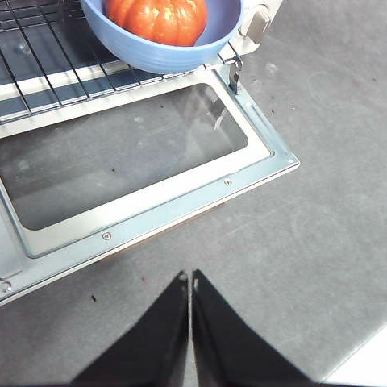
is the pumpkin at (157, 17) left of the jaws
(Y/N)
Y
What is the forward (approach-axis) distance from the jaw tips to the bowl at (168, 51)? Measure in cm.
Estimated 19.0 centimeters.
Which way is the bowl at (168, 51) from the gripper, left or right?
It's left for the bowl at (168, 51).
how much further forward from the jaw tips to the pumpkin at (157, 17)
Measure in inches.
Close to 8.5 inches.
